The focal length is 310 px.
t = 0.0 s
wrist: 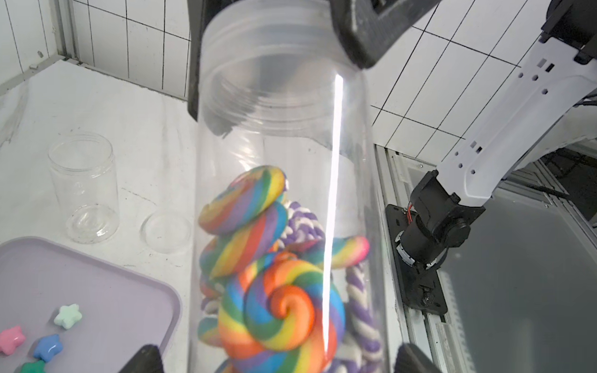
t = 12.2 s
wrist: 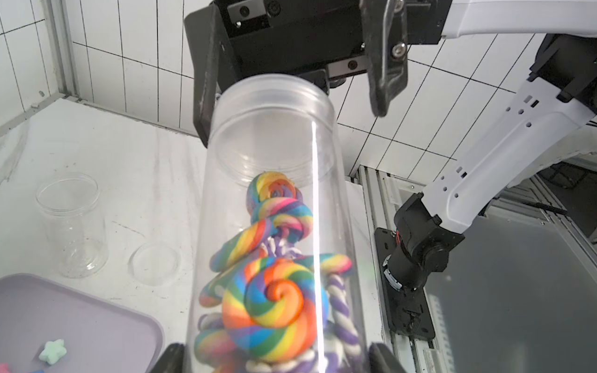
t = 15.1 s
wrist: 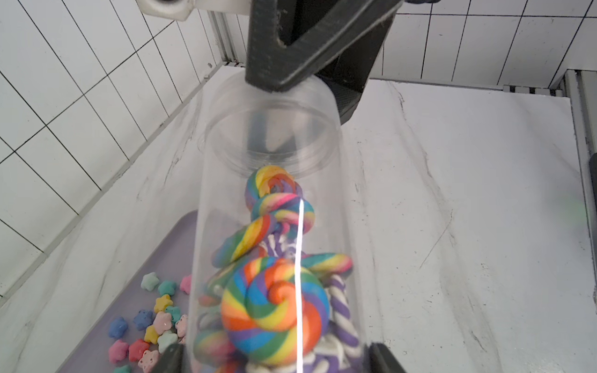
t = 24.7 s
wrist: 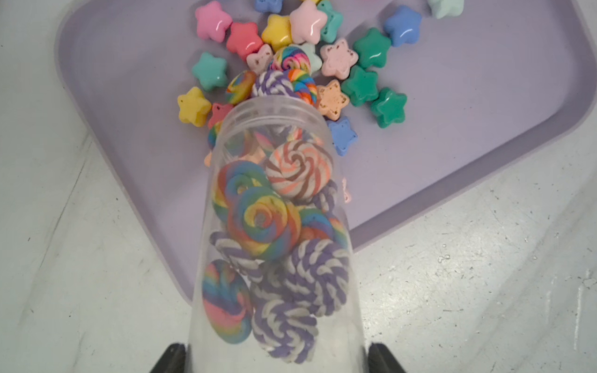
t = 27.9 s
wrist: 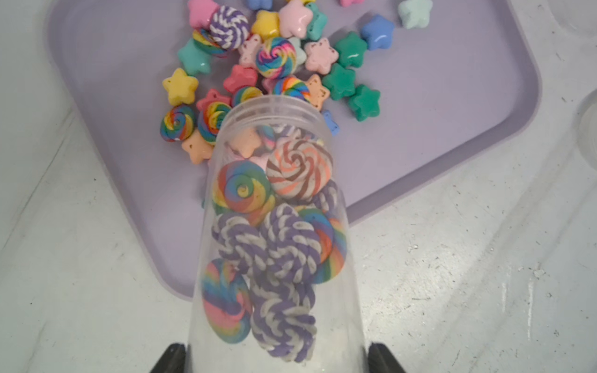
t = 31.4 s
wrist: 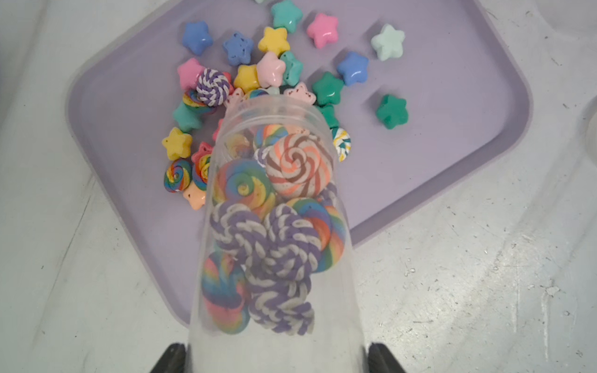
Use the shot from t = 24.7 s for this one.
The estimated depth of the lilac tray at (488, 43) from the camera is 21.3 cm.
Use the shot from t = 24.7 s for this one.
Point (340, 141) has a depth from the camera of 20.0 cm.
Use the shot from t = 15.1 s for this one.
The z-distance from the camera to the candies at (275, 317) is 7.0 cm.
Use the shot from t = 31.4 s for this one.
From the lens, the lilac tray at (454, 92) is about 24.2 cm away.
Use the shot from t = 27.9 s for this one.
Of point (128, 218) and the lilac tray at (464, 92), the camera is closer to point (128, 218).
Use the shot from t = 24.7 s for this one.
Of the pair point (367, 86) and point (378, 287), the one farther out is point (378, 287).
